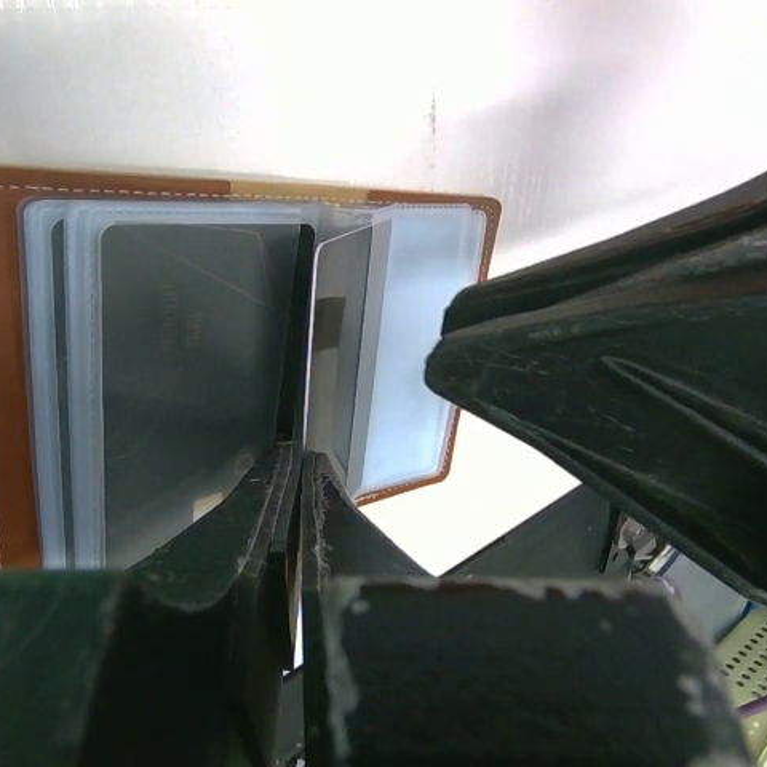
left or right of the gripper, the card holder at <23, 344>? It's left for the card holder at <23, 344>.
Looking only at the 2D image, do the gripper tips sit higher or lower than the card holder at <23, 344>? In the 2D image, the gripper tips appear lower than the card holder at <23, 344>.
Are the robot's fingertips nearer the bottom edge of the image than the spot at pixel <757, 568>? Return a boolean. False.
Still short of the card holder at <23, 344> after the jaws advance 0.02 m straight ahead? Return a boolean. False
